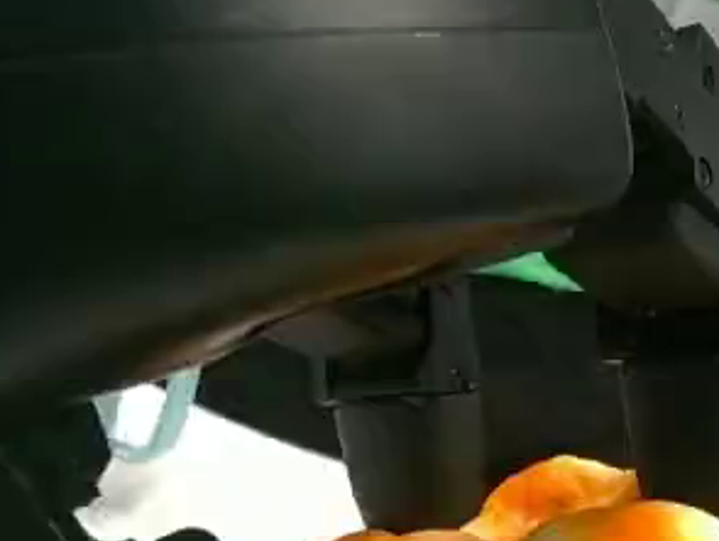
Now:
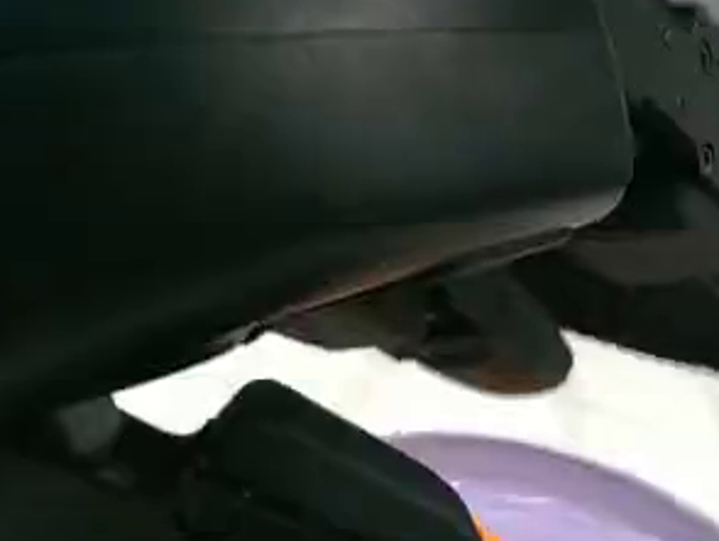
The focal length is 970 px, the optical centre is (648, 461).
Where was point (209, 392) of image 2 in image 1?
out of view
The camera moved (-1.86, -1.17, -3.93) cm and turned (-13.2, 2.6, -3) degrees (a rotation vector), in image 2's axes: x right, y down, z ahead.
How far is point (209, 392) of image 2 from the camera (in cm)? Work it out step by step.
Match in image 1: out of view, so can't triangulate
Estimated depth: about 35.2 cm
